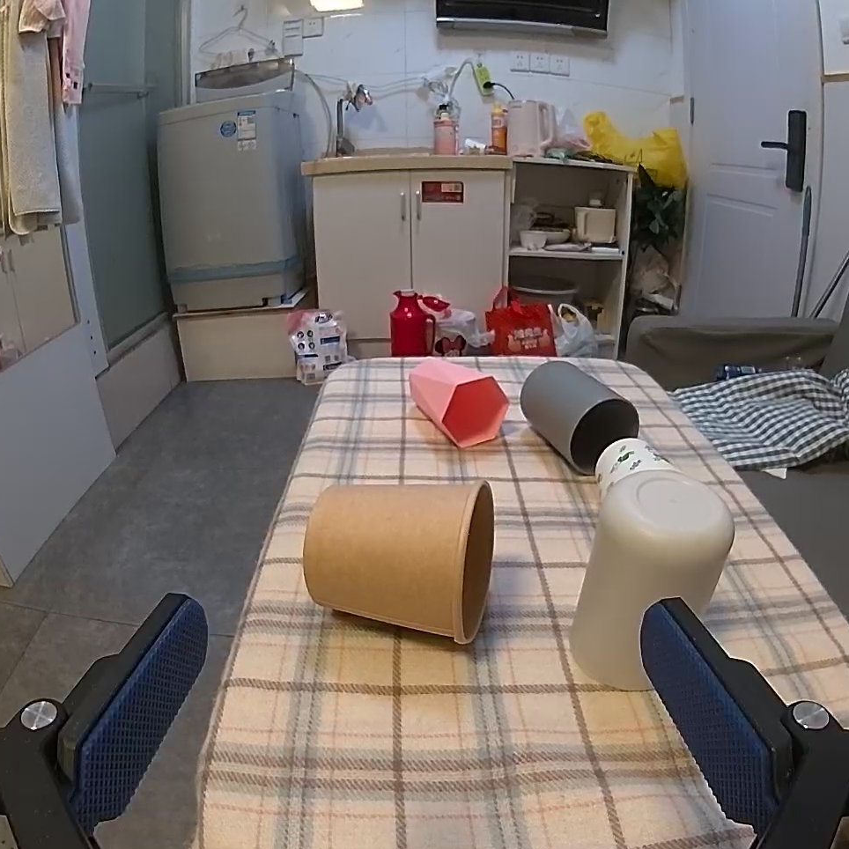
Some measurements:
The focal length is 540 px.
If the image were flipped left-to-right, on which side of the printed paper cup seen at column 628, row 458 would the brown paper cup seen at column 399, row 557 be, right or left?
Right
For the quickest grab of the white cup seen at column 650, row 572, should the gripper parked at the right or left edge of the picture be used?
Right
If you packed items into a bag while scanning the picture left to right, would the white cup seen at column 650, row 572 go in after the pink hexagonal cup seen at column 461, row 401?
Yes
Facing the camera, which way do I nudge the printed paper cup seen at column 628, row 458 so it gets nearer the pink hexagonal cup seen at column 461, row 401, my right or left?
Right
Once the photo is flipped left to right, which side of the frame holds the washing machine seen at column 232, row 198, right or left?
Right
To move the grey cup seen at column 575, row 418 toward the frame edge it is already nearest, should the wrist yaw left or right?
Left
